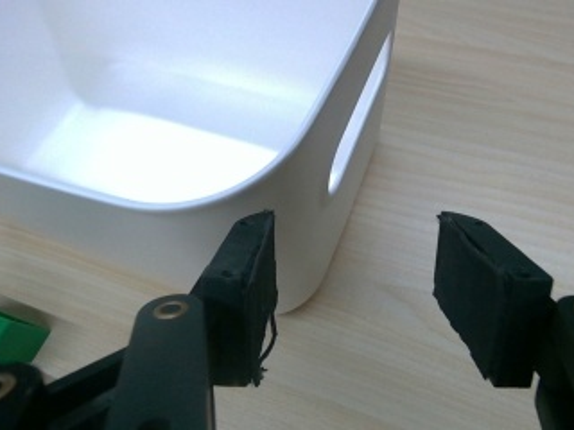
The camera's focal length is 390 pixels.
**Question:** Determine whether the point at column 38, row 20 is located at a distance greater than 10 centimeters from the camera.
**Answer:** yep

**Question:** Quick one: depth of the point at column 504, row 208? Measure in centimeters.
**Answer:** 23

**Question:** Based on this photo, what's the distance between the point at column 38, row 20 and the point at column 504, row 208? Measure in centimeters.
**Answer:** 34

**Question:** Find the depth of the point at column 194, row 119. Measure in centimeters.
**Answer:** 30

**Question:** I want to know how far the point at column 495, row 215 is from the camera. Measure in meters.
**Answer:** 0.23

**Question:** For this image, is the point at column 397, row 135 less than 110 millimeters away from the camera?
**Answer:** nope

